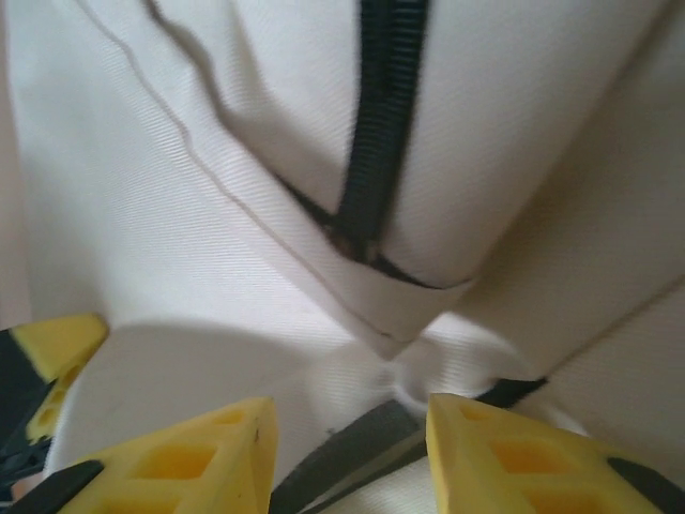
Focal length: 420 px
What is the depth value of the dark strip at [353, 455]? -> 11.5 cm.
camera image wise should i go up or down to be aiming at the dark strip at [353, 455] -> Down.
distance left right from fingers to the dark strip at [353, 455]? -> Right: 0.1 cm.
